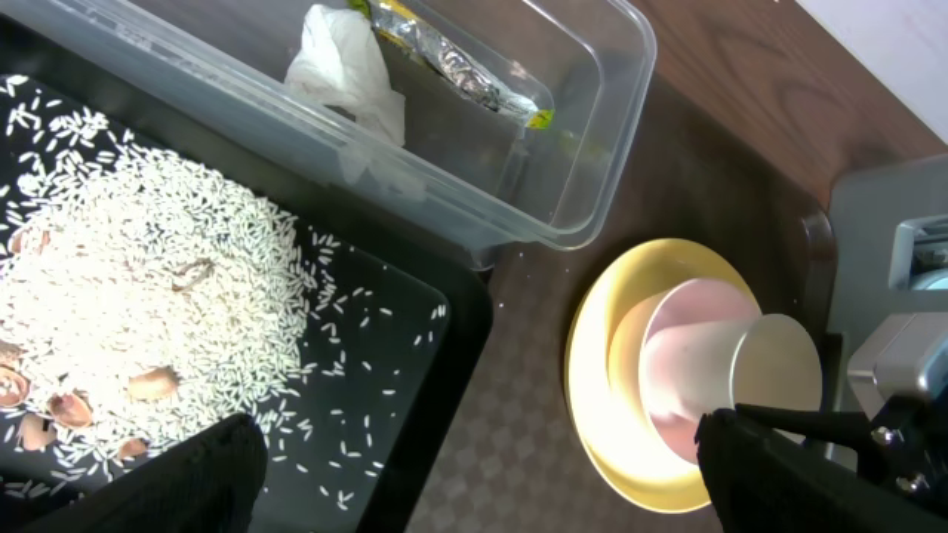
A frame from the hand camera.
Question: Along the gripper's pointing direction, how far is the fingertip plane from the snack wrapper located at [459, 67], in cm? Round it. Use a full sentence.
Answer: The along-axis distance from the fingertips to the snack wrapper located at [459, 67] works out to 21 cm.

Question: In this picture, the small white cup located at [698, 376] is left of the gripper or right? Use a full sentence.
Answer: The side of the gripper that the small white cup located at [698, 376] is on is the right.

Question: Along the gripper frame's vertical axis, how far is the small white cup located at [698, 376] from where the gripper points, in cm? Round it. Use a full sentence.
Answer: The TCP, moving up or down in the gripper's own frame to center on the small white cup located at [698, 376], needs to go 11 cm down.

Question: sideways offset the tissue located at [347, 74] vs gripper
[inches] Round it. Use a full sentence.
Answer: To line the gripper up with the tissue located at [347, 74], it needs to move 3 in left.

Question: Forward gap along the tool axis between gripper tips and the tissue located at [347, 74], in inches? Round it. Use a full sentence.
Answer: In the pointing direction, the distance still to close between the jaws and the tissue located at [347, 74] is 8 in.

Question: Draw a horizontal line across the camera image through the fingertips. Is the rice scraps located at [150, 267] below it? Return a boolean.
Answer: False.

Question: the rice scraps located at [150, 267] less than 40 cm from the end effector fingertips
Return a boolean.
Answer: True

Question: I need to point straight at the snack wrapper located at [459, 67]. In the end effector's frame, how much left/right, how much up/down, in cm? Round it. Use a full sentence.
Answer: The sideways and vertical offset from the gripper's axis to the snack wrapper located at [459, 67] is 1 cm left and 6 cm up.

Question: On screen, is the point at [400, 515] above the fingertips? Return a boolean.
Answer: False.

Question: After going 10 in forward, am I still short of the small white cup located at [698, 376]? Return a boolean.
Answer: False

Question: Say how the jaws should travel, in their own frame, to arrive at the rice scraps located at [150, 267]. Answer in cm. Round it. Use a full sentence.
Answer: Measured from the fingertips in gripper coordinates, the rice scraps located at [150, 267] lies 16 cm left, 3 cm down and 14 cm forward.

